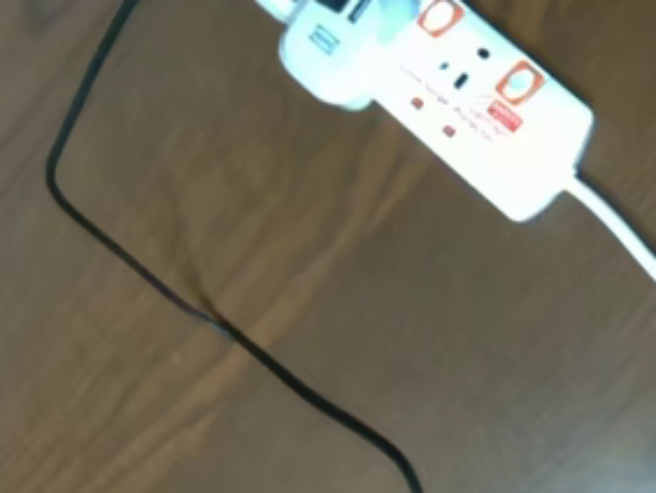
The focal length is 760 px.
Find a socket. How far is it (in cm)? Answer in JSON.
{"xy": [461, 87], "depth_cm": 37.9}
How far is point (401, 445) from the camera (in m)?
0.43
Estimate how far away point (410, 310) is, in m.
0.42
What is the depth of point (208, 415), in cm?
46.1
